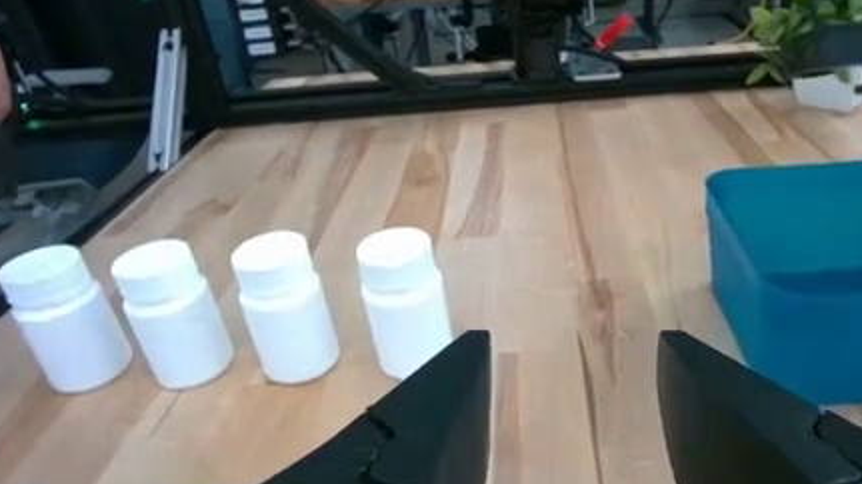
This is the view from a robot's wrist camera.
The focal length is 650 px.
Turned upside down by a half turn, would the image show the pill bottle at pixel [61, 311] in its left half?
Answer:
no
In the picture, is moving to the pill bottle at pixel [61, 311] from the centre a move away from or towards the left edge?
Answer:
towards
